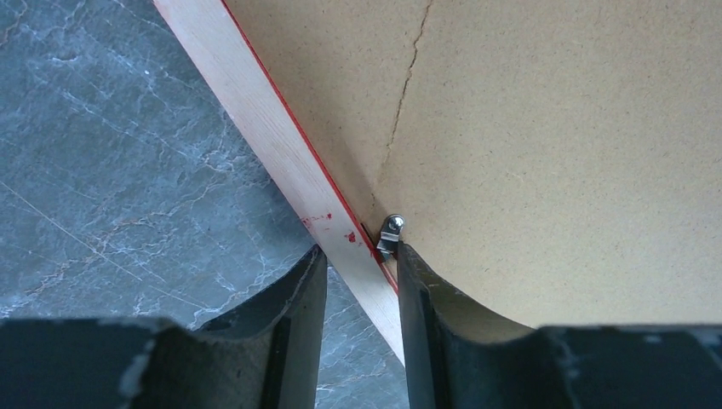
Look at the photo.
estimated 3D distance, the small metal clip near [391, 233] to the pale rail near [255, 112]:
6.7 centimeters
less depth (the small metal clip near [391, 233] vs the pale rail near [255, 112]):
The pale rail
estimated depth of point [575, 200]:
14.8 centimeters
depth of point [253, 62]:
10.0 centimeters
straight-line distance point [575, 200] to point [244, 327]:
13.5 centimeters
point [94, 254] depth (from camera):
14.7 centimeters
nearer the camera, point [569, 259] or point [306, 344]:
Point [306, 344]
Euclidean distance point [569, 259] to point [94, 254]:
20.1 centimeters
